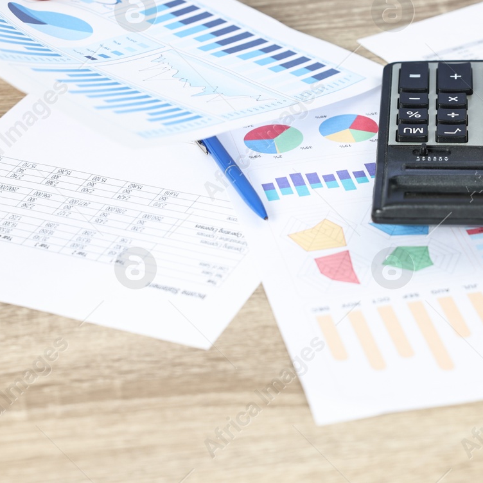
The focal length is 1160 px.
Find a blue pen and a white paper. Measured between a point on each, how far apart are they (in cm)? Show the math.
Blue pen: at (234, 175), depth ≈ 60.2 cm
White paper: at (457, 290), depth ≈ 53.0 cm
Difference across the image ≈ 11.5 cm
Depth difference = 60.2 - 53.0 = 7.2 cm
Distance = √(difference across the image² + depth difference²) = √(11.5² + 7.2²) = 13.6 cm
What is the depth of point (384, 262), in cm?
54.7
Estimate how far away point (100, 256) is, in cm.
56.1
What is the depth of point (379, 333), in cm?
51.3
